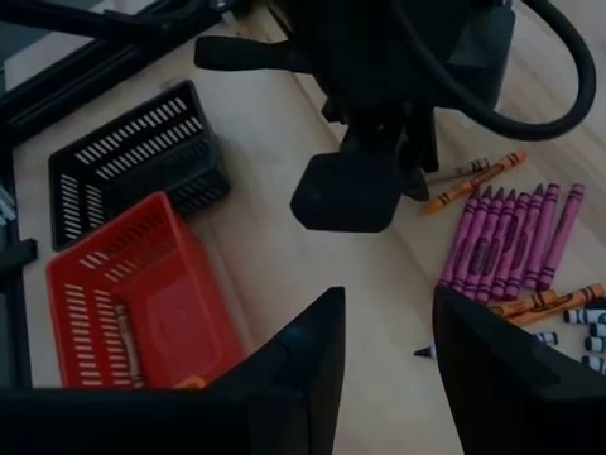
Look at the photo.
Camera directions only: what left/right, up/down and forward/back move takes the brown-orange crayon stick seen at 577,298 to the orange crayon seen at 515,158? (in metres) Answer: 0.018 metres to the left / 0.099 metres up / 0.054 metres forward
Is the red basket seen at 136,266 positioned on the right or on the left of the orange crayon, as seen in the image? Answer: left
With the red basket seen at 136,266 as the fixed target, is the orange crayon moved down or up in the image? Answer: down
